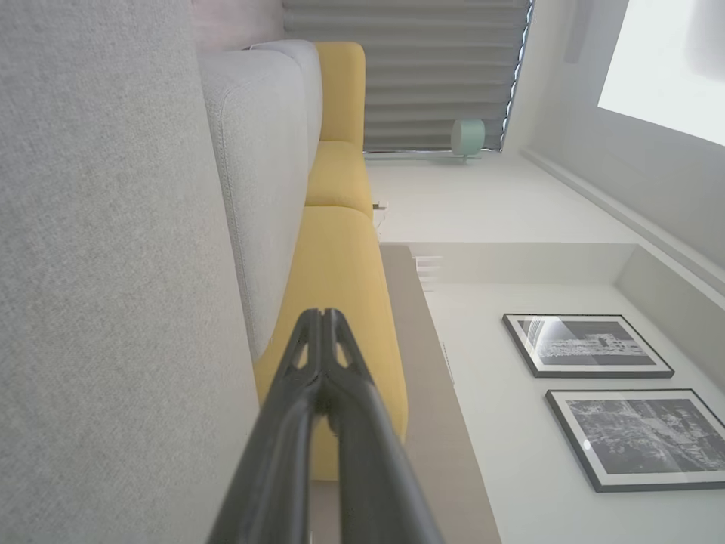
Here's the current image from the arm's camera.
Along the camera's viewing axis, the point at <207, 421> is 0.3 m out.
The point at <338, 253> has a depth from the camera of 1.3 m.
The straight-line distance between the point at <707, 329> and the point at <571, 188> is 1.5 m.
